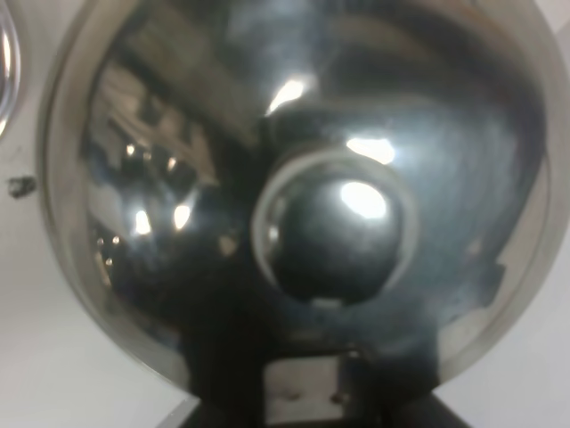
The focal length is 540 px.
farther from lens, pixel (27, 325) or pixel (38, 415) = pixel (38, 415)
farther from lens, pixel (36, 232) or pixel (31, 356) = pixel (31, 356)
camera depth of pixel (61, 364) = 0.260 m
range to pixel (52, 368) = 0.258 m
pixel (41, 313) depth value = 0.227 m
